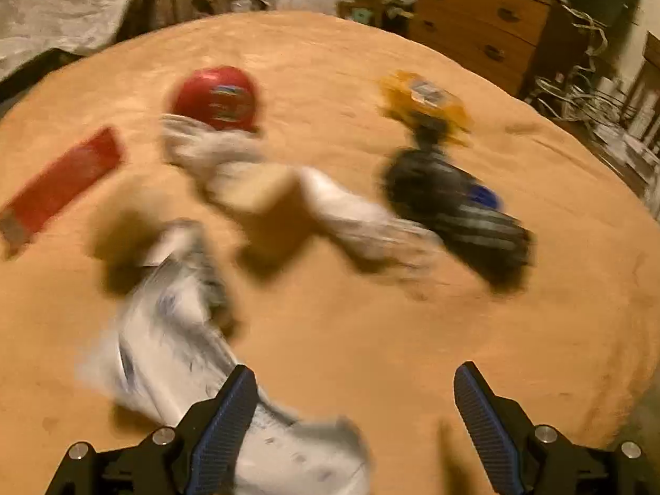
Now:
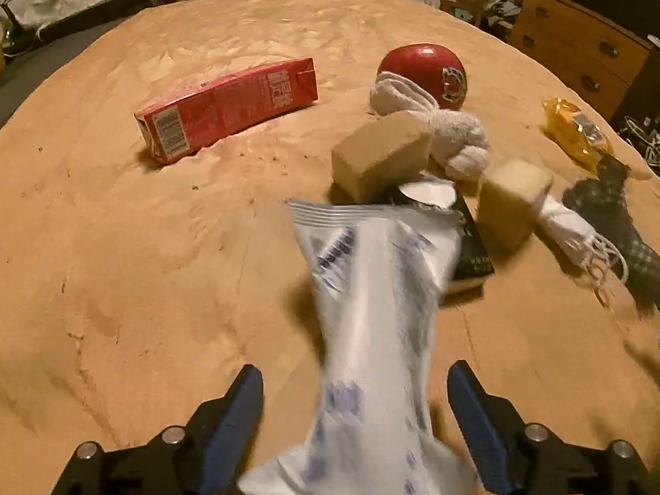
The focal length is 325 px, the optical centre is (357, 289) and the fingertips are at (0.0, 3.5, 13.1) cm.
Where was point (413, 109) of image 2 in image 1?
[181, 144]
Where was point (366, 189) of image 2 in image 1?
[110, 256]
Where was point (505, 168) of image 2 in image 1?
[251, 179]
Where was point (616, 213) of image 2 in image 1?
[430, 180]
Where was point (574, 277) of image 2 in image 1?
[370, 273]
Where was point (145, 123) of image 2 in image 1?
out of view
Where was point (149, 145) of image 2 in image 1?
[1, 242]
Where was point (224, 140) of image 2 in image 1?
[49, 221]
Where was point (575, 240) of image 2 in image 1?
[349, 229]
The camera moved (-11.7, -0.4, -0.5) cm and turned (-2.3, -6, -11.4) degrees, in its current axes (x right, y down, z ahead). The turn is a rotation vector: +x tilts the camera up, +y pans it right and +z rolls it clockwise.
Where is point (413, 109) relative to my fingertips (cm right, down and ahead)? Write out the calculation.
Match in image 1: (181, 144)
Lens distortion: too large to triangulate
Depth by eye ≈ 20.0 cm
Right of the camera ≈ 4.0 cm
Down from the camera ≈ -12.7 cm
Offset = (right, down, depth) − fingertips = (4.0, -12.7, 20.0) − (0.0, 3.5, 13.1) = (4.0, -16.2, 6.9) cm
If I closed now, would that point be between the fingertips? no
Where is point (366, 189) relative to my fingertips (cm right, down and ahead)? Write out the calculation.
Match in image 1: (110, 256)
Lens distortion: too large to triangulate
Depth by eye ≈ 16.1 cm
Right of the camera ≈ 0.5 cm
Down from the camera ≈ -5.1 cm
Offset = (right, down, depth) − fingertips = (0.5, -5.1, 16.1) − (0.0, 3.5, 13.1) = (0.5, -8.6, 3.0) cm
If I closed now, would that point be between the fingertips? no
